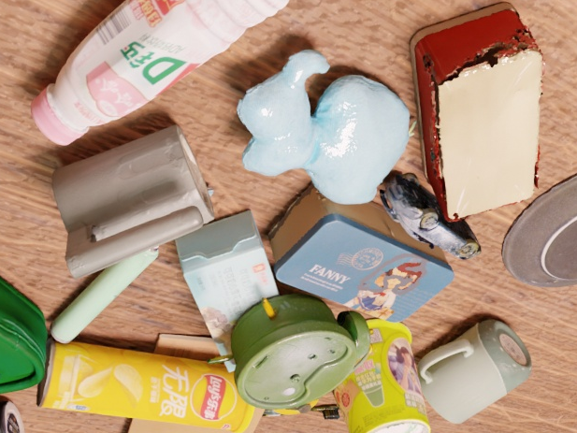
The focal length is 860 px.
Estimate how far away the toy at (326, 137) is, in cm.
67.6
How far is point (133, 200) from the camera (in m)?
0.610
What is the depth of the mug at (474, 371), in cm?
96.2
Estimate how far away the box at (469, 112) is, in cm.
68.3
